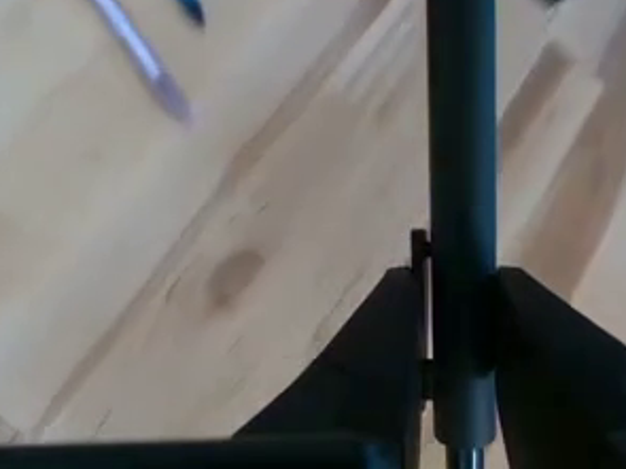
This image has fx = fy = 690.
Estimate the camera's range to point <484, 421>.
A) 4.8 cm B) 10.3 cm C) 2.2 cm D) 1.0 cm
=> B
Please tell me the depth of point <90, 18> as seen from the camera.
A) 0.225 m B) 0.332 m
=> B
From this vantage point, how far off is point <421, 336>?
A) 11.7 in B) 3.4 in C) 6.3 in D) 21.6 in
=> B
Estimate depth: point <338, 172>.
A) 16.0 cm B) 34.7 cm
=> B
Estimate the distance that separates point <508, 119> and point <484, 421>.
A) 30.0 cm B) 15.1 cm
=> A
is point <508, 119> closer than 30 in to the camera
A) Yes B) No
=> A
